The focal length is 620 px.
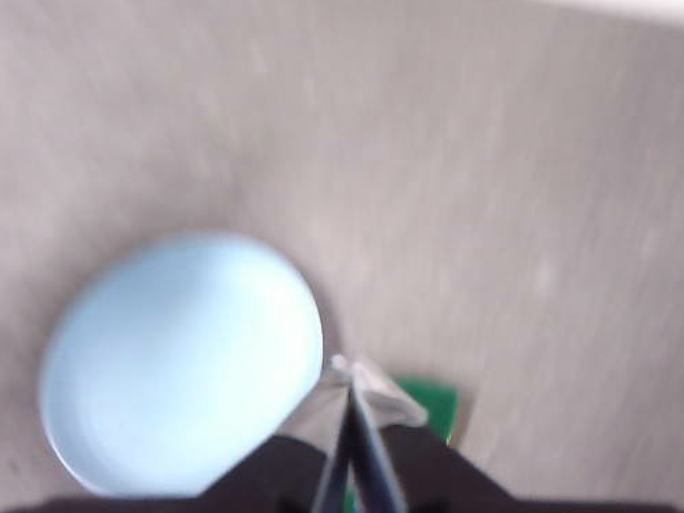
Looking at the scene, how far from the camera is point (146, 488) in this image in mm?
409

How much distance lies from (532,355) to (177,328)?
0.865ft

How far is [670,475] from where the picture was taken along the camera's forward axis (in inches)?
15.09

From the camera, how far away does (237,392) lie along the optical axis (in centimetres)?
44.3

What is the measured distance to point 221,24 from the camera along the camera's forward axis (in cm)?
68.4

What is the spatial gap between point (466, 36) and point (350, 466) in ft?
1.932

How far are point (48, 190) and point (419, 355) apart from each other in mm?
373

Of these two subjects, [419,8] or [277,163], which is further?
[419,8]

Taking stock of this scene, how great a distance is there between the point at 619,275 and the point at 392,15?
367mm

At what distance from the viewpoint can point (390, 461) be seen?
0.289 feet

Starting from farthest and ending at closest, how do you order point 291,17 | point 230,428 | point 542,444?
1. point 291,17
2. point 230,428
3. point 542,444

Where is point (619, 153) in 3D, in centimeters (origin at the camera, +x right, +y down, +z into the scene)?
(23.6, -8.7, 52.7)

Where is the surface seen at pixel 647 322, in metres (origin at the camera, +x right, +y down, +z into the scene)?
(0.216, 0.046, 0.439)

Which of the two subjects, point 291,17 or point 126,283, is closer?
point 126,283

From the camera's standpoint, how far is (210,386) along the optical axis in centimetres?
44.8

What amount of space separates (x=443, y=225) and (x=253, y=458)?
1.418ft

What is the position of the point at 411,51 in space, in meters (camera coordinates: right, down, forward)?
(0.070, -0.207, 0.628)

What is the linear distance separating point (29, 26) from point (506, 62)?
532mm

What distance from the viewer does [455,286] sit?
18.72 inches

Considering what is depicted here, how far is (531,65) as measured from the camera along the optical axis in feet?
1.960

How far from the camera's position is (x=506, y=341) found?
0.445 m

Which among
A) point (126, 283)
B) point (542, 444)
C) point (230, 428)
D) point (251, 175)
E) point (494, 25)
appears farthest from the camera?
point (494, 25)

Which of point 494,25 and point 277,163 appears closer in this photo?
point 277,163
